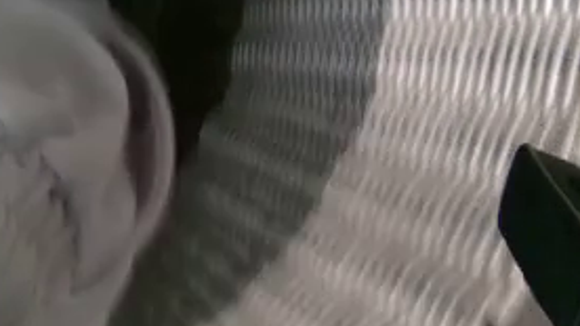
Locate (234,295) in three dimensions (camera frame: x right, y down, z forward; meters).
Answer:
(-0.034, 0.079, 0.403)

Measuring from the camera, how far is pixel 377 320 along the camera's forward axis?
0.339m

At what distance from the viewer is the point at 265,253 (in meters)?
0.418

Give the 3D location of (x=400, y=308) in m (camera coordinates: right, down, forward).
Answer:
(0.053, 0.070, 0.336)

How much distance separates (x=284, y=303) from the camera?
1.251ft

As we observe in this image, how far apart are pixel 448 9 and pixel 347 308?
166 millimetres

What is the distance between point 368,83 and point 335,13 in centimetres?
5.8

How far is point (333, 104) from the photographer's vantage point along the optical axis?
1.453 ft

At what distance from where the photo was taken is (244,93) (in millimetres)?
521

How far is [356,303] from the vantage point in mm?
353

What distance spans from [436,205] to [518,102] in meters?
0.063

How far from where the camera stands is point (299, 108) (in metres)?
0.467

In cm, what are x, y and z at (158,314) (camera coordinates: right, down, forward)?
(-7.9, 9.2, 40.2)

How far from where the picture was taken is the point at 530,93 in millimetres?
333

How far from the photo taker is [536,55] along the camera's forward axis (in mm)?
332

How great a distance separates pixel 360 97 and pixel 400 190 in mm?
75

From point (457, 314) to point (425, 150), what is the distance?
3.76 inches

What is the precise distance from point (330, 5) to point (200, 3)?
0.162 m
